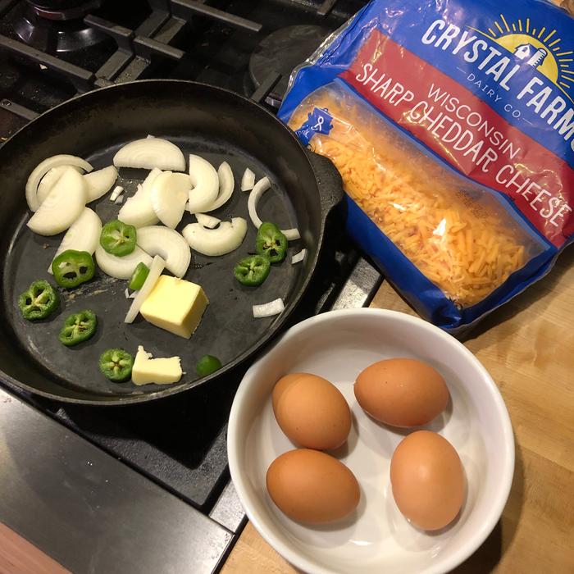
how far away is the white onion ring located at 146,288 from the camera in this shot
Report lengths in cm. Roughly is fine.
About 59cm.
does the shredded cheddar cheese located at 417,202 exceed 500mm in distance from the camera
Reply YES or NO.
YES.
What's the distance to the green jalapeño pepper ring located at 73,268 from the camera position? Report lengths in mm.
That's 606mm.
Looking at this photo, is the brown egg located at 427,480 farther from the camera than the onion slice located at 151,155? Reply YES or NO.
NO.
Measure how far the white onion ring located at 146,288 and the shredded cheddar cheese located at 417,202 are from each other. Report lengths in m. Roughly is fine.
Around 0.20m.
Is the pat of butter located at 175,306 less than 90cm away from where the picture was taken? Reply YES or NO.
YES.
